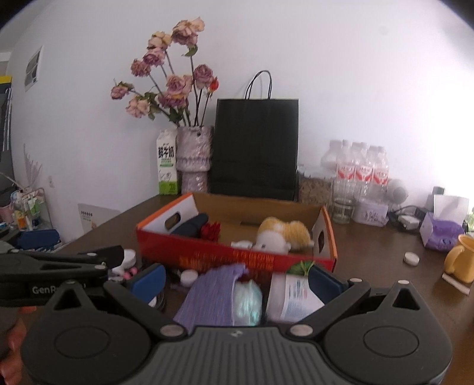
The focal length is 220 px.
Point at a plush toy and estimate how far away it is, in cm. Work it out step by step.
Position in the image: (295, 233)
Edges: (261, 224), (313, 241)
Span in pixels = √((313 - 261)² + (241 - 224)²) = 55 px
Physical span ≈ 11.0 cm
Distance from the camera = focal length × physical span / span in pixels = 220 × 11.0 / 55 = 44.0 cm
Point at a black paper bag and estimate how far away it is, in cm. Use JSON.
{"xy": [255, 134], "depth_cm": 61.3}
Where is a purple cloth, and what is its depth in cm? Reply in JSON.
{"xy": [206, 305], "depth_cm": 25.2}
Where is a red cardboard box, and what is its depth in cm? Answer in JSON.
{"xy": [239, 215], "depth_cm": 54.5}
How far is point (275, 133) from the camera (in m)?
0.59
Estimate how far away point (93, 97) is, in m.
0.84
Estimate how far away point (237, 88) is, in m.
0.67
